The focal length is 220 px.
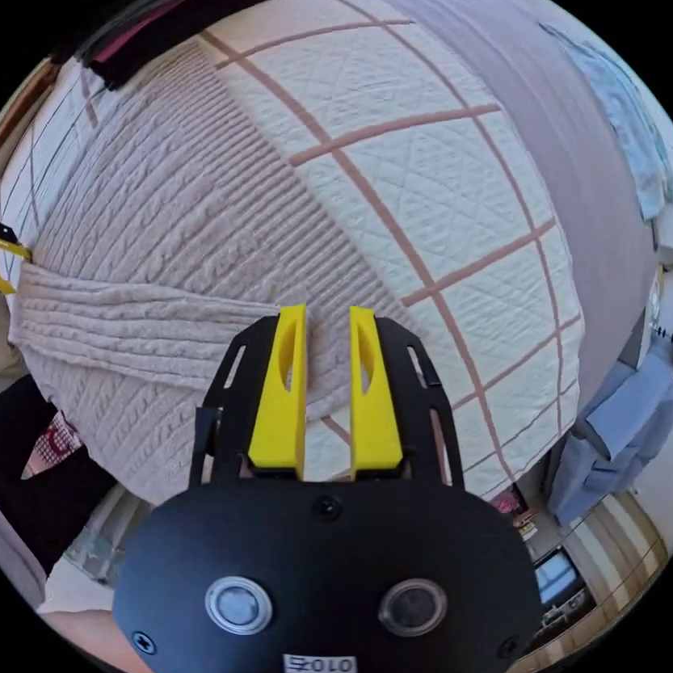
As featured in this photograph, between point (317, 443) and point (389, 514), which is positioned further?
point (317, 443)

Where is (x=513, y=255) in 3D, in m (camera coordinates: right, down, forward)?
(0.208, -0.094, 0.207)

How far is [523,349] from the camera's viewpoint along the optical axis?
0.805ft

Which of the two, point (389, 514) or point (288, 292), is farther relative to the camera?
point (288, 292)

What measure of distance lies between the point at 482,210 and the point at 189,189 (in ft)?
0.952

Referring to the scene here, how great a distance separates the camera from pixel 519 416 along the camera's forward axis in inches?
11.12

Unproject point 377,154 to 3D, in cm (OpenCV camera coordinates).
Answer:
(3.9, -16.6, 16.5)

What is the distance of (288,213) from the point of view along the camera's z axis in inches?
6.77

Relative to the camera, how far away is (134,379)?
0.634ft

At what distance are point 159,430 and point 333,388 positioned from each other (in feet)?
0.747

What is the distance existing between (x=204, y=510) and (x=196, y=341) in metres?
0.186

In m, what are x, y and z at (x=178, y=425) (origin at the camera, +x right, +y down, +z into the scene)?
(-0.186, 0.105, 0.215)

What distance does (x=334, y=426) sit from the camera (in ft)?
0.790

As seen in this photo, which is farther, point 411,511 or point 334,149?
point 334,149

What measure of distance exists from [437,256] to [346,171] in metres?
0.116

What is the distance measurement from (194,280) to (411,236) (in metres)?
0.203

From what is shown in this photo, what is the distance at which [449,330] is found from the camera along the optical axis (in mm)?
222

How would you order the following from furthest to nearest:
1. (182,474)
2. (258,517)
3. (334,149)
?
(182,474), (334,149), (258,517)

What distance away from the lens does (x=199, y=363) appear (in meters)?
0.198

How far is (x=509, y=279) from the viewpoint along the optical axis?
0.704 feet

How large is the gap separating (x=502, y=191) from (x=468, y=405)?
0.264m

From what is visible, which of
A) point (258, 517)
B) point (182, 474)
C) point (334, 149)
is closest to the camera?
point (258, 517)

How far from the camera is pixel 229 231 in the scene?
0.552 ft
